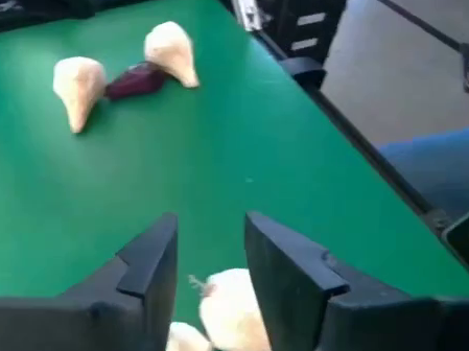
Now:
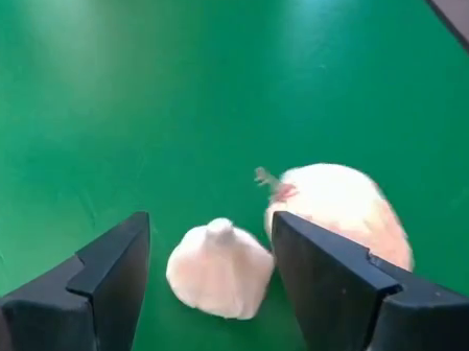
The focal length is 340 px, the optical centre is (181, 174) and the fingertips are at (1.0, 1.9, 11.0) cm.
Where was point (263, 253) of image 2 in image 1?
[201, 341]
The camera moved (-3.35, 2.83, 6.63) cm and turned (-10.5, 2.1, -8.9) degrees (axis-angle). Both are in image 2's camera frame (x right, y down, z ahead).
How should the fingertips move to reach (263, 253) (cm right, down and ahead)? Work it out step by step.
In image 1: (201, 341)
Lens distortion: small
Without the rotation = (201, 341) rotated by (10.5, -2.1, 8.9) degrees = (168, 270)
Disparity in x = 168 - 263 = -95 px
Pixels from centre = 168 - 181 = -13 px
Depth = (focal length · move right - pixels from centre · move ahead) / disparity = (340 · (-3.35) - (-13) · 6.63) / (-95) = (-1139 - (-86.19)) / (-95) = -1052.81 / (-95) = 11.1 cm
Right of the camera = (x - centre x) · depth / focal length = (263 - 181) · 11.1 / 340 = 2.7 cm
Down from the camera = (y - centre y) · depth / focal length = (253 - 174) · 11.1 / 340 = 2.6 cm
Offset = (right, down, depth) - fingertips = (2.7, 2.6, 11.1) - (1.0, 1.9, 11.0) = (1.7, 0.7, 0.1) cm
If I closed now, would that point be between the fingertips? yes
